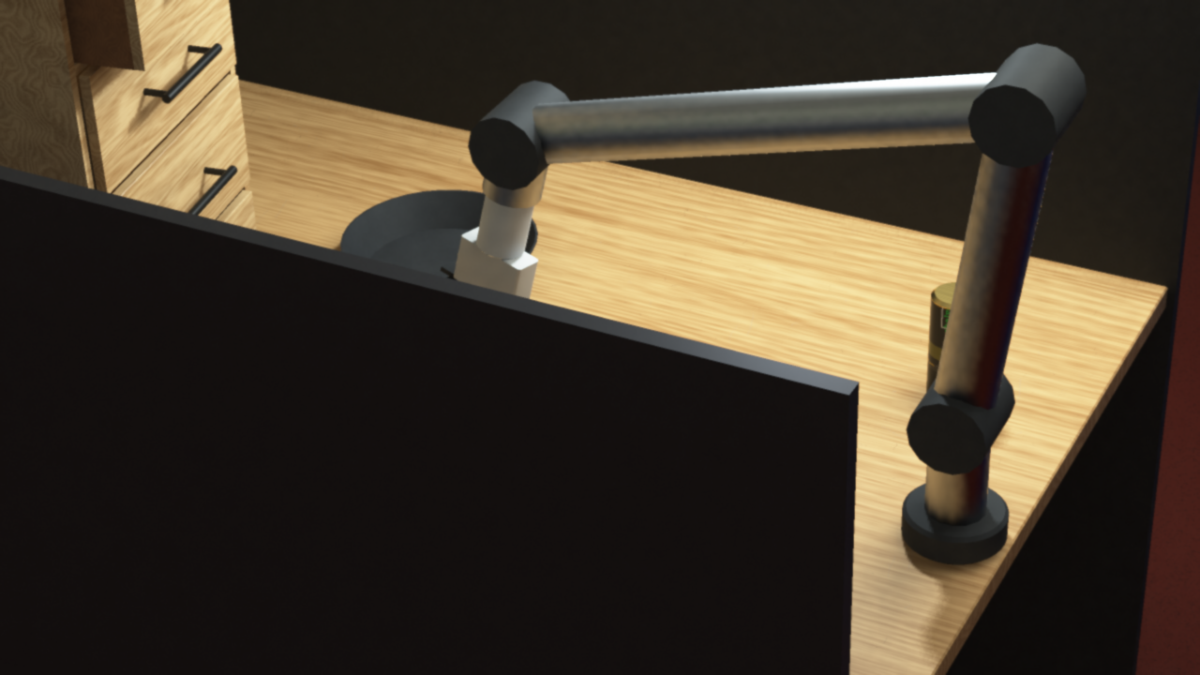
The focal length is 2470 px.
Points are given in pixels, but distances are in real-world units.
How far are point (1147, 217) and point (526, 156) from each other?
81.2cm

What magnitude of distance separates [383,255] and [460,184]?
0.201 m

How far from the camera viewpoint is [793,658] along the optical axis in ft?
6.791

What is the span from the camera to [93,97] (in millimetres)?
2499

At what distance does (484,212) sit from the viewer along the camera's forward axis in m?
2.613

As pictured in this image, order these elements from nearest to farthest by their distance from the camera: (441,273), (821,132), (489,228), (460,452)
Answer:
(460,452), (821,132), (489,228), (441,273)

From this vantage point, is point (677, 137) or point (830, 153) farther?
point (830, 153)

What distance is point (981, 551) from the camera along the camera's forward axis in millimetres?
2498

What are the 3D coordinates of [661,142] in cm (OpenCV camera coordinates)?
(6.1, -19.3, 244.7)

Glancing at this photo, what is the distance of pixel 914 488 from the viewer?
2.564 metres

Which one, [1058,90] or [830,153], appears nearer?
[1058,90]

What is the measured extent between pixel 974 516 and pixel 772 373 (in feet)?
2.103

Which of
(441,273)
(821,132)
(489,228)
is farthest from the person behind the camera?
(441,273)

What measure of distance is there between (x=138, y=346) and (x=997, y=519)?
0.880 metres

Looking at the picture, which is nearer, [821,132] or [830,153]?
[821,132]

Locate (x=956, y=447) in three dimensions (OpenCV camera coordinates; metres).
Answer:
(0.351, 0.108, 2.434)

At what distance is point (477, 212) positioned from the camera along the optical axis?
308.9cm

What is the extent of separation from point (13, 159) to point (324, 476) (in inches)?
22.51

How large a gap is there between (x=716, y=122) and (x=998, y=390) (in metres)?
0.383

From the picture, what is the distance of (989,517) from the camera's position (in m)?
2.515

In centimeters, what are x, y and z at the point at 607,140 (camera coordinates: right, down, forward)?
(0.8, -19.8, 248.0)

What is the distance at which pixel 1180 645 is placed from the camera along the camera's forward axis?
3585 millimetres

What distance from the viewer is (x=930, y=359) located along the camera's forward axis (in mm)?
2726
